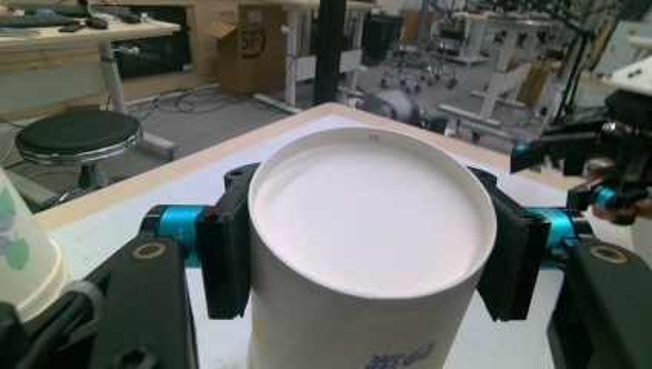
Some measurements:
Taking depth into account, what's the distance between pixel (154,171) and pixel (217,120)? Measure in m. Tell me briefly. 1.85 meters
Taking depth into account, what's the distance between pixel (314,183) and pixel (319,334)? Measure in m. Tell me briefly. 0.04 meters
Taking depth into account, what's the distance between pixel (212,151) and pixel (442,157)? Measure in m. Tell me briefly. 0.50 meters
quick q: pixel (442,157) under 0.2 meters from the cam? Yes.
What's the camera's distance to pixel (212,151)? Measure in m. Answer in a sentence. Its depth is about 0.54 meters.
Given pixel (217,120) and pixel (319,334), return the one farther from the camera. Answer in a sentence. The farther one is pixel (217,120).
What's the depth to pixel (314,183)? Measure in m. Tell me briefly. 0.09 meters.
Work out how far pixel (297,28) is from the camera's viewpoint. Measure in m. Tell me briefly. Roughly 2.16 meters.
